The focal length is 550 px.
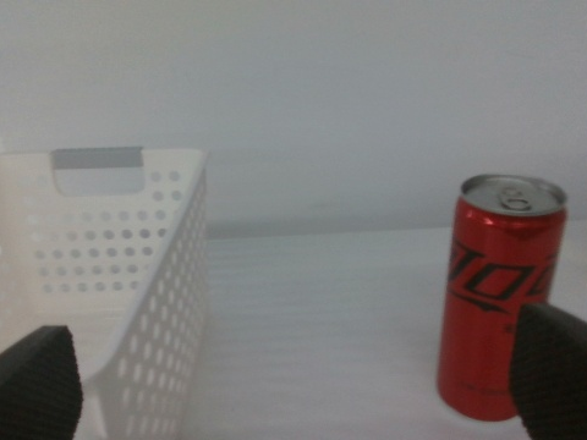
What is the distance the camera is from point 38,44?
1.718 feet

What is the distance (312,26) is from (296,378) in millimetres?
331

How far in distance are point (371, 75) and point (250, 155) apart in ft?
0.489

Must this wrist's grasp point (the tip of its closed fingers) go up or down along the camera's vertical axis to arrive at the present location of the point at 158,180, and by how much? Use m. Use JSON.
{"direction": "up", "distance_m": 0.060}

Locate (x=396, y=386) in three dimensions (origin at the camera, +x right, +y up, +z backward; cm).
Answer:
(7.1, -11.4, -38.2)

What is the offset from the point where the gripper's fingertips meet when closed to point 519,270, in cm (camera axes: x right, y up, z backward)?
(11.7, 0.3, -17.4)

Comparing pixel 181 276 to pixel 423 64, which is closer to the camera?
pixel 181 276

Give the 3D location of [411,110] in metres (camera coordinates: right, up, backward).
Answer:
(0.123, 0.114, -0.583)

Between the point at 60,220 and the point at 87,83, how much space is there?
17.1cm

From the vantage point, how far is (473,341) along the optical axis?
1.046 feet

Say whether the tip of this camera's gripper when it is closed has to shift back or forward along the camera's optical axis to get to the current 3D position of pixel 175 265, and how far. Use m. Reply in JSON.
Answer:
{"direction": "forward", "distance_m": 0.182}

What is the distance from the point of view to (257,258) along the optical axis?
0.544 m

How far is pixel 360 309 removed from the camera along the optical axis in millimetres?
462

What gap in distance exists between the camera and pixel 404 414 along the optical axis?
36.0 centimetres

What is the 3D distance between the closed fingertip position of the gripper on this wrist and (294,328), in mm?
327

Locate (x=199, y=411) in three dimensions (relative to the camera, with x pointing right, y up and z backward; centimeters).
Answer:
(-6.2, -12.6, -36.4)

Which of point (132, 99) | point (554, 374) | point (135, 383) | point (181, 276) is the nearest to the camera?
point (554, 374)

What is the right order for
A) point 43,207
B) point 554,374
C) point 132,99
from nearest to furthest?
point 554,374
point 43,207
point 132,99

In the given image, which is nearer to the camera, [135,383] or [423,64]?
[135,383]

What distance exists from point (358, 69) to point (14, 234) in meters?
0.352

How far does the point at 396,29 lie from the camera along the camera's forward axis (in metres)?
0.542

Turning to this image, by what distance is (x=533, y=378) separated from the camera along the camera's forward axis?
11.1 cm

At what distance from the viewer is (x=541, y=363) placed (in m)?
0.108

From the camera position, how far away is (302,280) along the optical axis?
1.659 feet

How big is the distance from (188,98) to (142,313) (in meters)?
0.356

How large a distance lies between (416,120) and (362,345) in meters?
0.272
